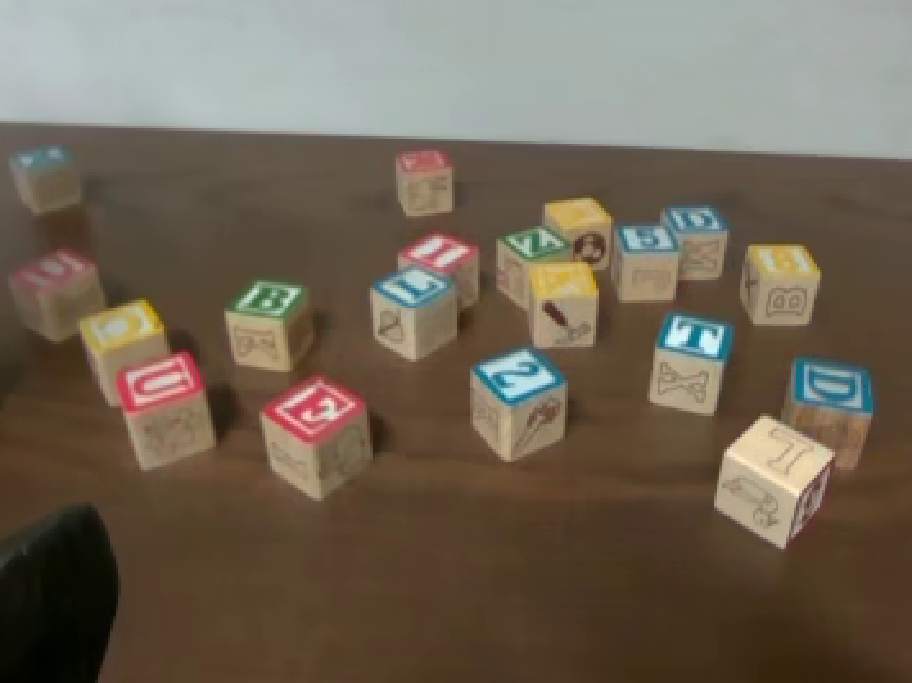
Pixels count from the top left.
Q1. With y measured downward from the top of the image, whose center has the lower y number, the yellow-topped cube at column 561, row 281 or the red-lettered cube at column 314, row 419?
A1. the yellow-topped cube

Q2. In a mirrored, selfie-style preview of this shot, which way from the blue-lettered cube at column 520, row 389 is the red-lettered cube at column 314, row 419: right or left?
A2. right

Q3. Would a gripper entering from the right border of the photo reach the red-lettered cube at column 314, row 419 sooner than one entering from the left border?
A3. no

